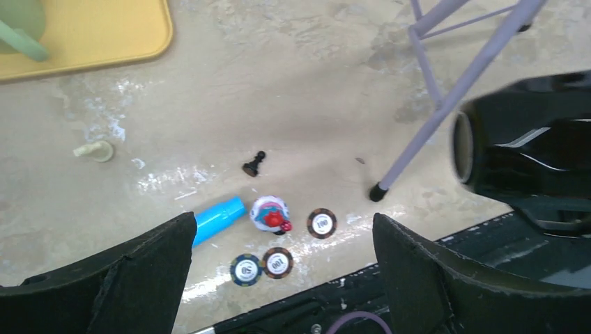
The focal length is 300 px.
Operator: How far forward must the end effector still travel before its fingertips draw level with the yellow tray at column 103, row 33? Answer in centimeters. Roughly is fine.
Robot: 26 centimeters
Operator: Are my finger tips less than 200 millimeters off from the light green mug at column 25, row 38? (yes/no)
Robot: no
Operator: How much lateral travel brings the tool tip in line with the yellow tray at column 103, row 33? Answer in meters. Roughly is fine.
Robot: left: 0.22 meters
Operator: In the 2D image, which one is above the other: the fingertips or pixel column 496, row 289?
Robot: the fingertips
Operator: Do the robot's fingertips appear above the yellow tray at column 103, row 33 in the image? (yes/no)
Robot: no
